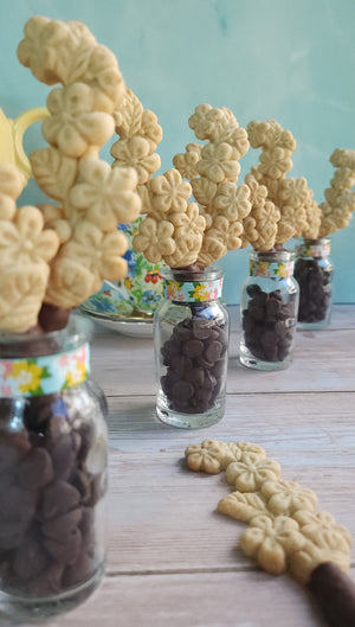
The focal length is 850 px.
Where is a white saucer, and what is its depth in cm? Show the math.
Position in the image: (123, 324)
Edge pixels: (79, 311), (152, 331)
Size in pixels = sqrt((152 - 79)^2 + (331 - 311)^2) = 76 px
True size ≈ 5.6 cm
Distance = focal length * true size / size in pixels = 850 * 5.6 / 76 = 62.6 cm
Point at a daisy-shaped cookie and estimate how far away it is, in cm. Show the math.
Position in the image: (76, 120)
Edge pixels: (60, 88), (88, 151)
Size in pixels = sqrt((88 - 60)^2 + (151 - 88)^2) = 69 px
True size ≈ 2.6 cm
Distance = focal length * true size / size in pixels = 850 * 2.6 / 69 = 32.0 cm
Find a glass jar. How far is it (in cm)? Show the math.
Position in the image: (191, 349)
Edge pixels: (189, 428), (193, 272)
Size in pixels = sqrt((193 - 189)^2 + (428 - 272)^2) = 156 px
True size ≈ 8.8 cm
Distance = focal length * true size / size in pixels = 850 * 8.8 / 156 = 47.9 cm
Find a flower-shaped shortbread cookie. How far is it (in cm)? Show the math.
Position in the image: (85, 264)
Edge pixels: (51, 302), (117, 231)
Size in pixels = sqrt((117 - 51)^2 + (302 - 231)^2) = 97 px
True size ≈ 3.7 cm
Distance = focal length * true size / size in pixels = 850 * 3.7 / 97 = 32.4 cm
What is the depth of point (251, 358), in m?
0.587
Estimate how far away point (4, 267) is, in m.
0.308
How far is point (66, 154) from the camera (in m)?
0.327
